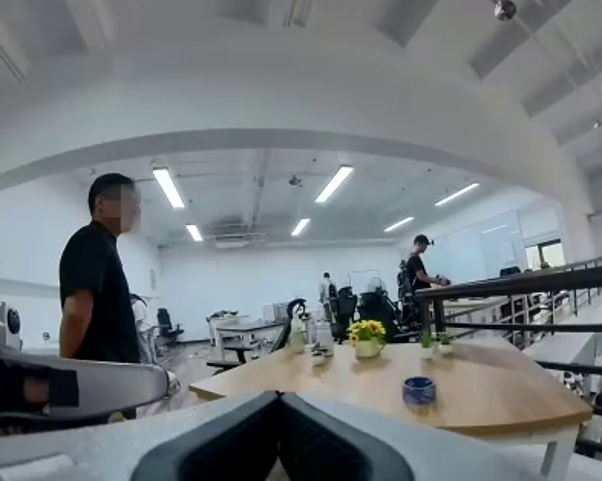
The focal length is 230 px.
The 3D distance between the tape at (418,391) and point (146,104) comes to 1.999 metres.
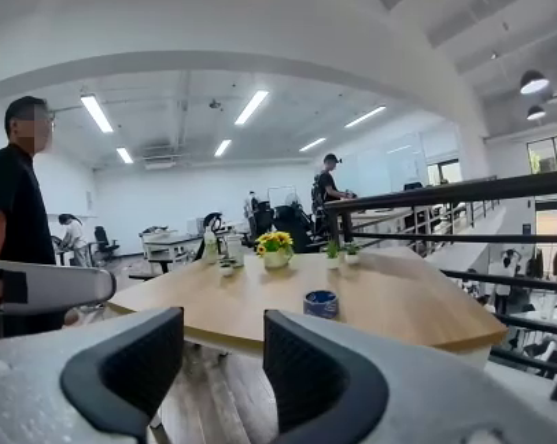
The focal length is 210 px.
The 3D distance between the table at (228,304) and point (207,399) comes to 0.848 metres.
